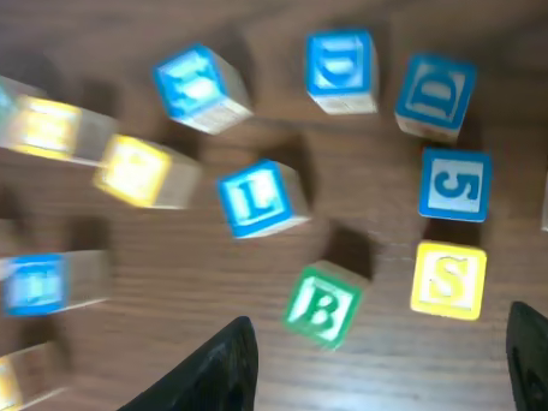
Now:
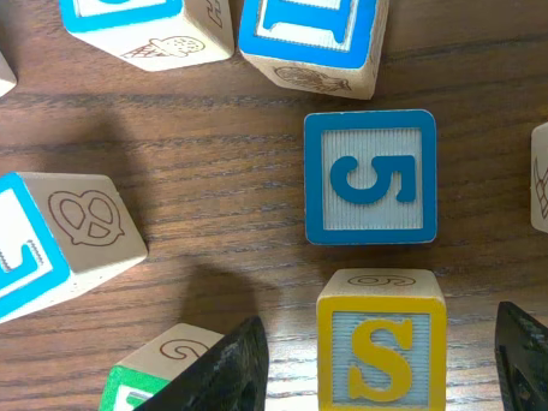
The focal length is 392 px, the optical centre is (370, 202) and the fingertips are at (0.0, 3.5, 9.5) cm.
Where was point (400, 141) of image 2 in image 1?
[473, 167]
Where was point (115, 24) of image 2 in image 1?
[336, 95]
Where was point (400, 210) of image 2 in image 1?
[468, 202]
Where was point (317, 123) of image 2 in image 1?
[431, 153]
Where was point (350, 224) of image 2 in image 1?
[442, 206]
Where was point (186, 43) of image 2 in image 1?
[359, 104]
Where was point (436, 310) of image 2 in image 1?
[481, 256]
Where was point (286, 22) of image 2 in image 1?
[421, 103]
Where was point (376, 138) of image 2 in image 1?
[460, 165]
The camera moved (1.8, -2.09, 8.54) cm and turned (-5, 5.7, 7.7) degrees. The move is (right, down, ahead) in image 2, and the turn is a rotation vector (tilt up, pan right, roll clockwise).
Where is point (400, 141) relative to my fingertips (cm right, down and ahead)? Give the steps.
Same point in image 1: (473, 167)
Lens distortion: small
Without the rotation = (473, 167) rotated by (5, -5.7, -7.7) degrees = (426, 122)
Disparity in x = 426 - 400 = 26 px
Pixels from centre = 426 - 370 = 56 px
Depth = (focal length * move right - pixels from centre * move ahead) / disparity = (392 * 1.8 - 56 * 8.54) / 26 = (705.6 - 478.24) / 26 = 227.36 / 26 = 8.7 cm
Right of the camera = (x - centre x) * depth / focal length = (400 - 370) * 8.7 / 392 = 0.7 cm
Down from the camera = (y - centre y) * depth / focal length = (141 - 202) * 8.7 / 392 = -1.4 cm
From the fingertips = (right, down, depth) - fingertips = (0.7, -1.4, 8.7) - (0.0, 3.5, 9.5) = (0.7, -4.9, -0.8) cm
Would the fingertips close on that exact spot? no
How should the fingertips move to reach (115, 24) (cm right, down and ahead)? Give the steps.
Same point in image 1: (336, 95)
Lens distortion: small
Without the rotation = (336, 95) rotated by (5, -5.7, -7.7) degrees = (278, 64)
Disparity in x = 278 - 115 = 163 px
Pixels from centre = 278 - 370 = -92 px
Depth = (focal length * move right - pixels from centre * move ahead) / disparity = (392 * 1.8 - (-92) * 8.54) / 163 = (705.6 - (-785.68)) / 163 = 1491.28 / 163 = 9.1 cm
Right of the camera = (x - centre x) * depth / focal length = (115 - 370) * 9.1 / 392 = -5.9 cm
Down from the camera = (y - centre y) * depth / focal length = (24 - 202) * 9.1 / 392 = -4.1 cm
From the fingertips = (right, down, depth) - fingertips = (-5.9, -4.1, 9.1) - (0.0, 3.5, 9.5) = (-5.9, -7.6, -0.4) cm
Would the fingertips close on that exact spot? no
